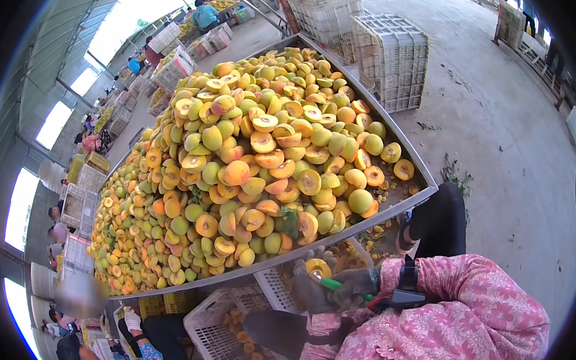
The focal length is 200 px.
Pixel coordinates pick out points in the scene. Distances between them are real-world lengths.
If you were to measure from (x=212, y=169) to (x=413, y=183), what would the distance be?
1.817 feet

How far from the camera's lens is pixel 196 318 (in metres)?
0.683

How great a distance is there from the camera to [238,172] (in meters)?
0.455

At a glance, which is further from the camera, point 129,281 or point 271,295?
point 129,281

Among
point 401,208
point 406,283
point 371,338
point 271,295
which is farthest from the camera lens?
point 271,295

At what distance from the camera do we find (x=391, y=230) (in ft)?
2.596

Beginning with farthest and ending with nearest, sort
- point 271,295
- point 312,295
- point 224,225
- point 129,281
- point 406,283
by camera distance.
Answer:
point 129,281
point 271,295
point 224,225
point 312,295
point 406,283

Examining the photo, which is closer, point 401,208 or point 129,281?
point 401,208

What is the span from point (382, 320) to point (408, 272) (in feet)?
0.338

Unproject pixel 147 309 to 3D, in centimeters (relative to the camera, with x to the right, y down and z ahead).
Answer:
(-92.7, 82.3, 83.7)

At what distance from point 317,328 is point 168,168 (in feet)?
2.049

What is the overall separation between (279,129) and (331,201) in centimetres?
22.6

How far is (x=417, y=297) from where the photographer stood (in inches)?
10.03

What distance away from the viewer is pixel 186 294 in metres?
0.875

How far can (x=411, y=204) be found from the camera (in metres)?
0.422

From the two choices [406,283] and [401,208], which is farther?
[401,208]

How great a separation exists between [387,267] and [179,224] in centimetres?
62.6

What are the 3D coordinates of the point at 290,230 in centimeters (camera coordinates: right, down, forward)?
(0.7, 12.7, 49.3)

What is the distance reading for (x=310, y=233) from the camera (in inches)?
17.99

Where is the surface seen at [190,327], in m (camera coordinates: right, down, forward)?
(-0.443, 0.654, 0.626)

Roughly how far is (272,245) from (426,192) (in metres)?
0.434

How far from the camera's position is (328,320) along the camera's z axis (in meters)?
0.326

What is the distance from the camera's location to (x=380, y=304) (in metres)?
0.352
